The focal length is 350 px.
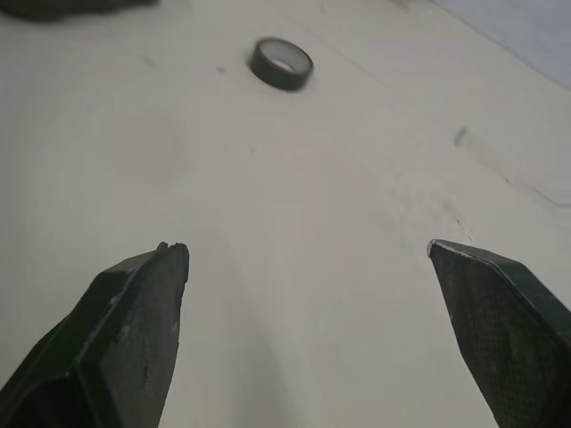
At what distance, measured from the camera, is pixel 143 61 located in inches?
9.57

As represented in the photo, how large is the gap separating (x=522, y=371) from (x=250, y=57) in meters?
0.298

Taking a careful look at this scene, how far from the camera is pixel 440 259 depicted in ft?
0.310

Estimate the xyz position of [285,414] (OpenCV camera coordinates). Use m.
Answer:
(0.000, 0.079, 0.136)

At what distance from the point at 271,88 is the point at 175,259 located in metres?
0.221

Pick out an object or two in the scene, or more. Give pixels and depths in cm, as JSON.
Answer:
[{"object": "tape roll", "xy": [280, 62], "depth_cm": 28.6}]

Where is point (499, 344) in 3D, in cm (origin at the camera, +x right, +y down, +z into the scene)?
(4.2, 2.6, 6.8)

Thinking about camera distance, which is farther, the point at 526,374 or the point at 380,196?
the point at 380,196

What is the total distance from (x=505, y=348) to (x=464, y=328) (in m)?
0.016

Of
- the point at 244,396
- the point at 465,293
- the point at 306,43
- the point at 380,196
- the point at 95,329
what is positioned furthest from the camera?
the point at 306,43

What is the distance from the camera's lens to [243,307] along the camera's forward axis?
15.8 cm

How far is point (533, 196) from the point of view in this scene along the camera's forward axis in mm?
329

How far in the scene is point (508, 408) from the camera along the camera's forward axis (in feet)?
0.215

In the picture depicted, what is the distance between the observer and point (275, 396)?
0.139 meters

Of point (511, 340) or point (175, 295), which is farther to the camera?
point (175, 295)

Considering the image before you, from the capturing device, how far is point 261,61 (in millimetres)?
284

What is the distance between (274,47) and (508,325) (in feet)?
0.945

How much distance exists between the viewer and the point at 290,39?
34.3 cm
